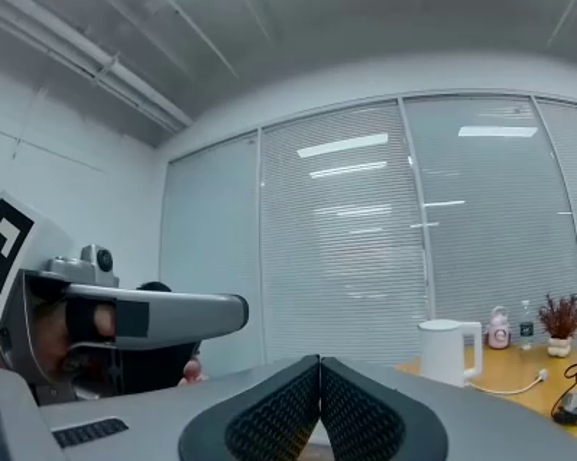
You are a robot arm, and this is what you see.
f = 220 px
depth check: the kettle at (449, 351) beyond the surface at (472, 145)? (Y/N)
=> N
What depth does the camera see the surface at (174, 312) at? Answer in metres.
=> around 0.113 m
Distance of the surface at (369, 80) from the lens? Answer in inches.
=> around 55.4 in
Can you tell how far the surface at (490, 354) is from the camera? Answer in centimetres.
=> around 61.2 cm
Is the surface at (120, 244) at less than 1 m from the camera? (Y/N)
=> N
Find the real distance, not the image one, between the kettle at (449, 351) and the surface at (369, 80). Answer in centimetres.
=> around 176.2 cm
